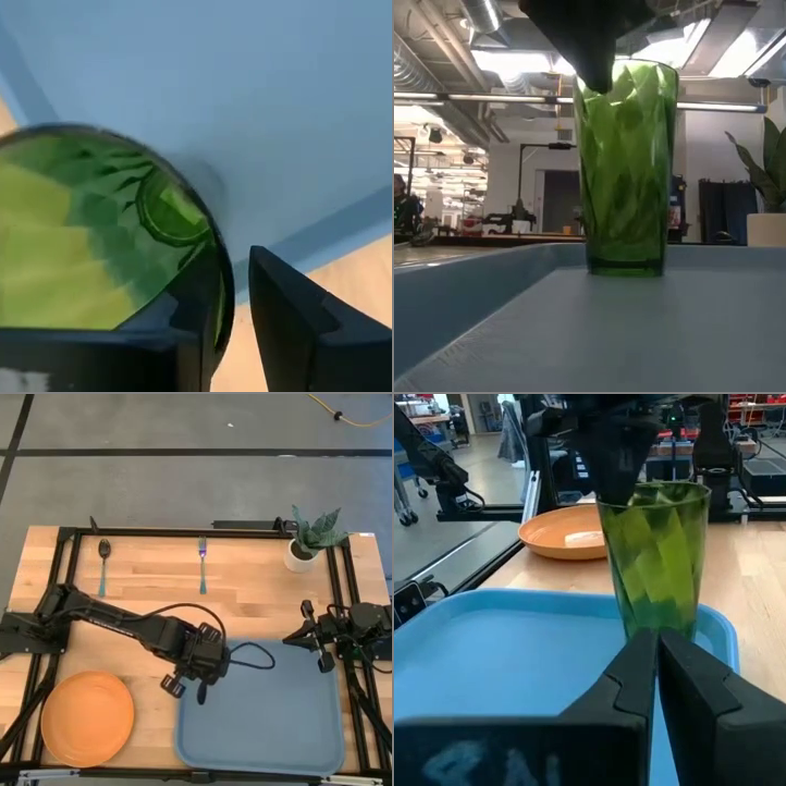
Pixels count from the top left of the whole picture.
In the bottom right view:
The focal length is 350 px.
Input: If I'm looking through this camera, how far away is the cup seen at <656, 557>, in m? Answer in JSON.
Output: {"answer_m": 0.262}
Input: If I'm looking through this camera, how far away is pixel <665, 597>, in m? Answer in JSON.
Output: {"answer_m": 0.276}
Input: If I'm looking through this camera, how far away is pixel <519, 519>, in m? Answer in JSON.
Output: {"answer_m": 0.846}
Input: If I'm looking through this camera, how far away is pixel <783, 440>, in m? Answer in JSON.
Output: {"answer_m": 4.743}
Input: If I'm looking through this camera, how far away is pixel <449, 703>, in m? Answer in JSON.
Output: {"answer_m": 0.322}
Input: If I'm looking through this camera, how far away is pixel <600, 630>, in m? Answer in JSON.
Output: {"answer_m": 0.397}
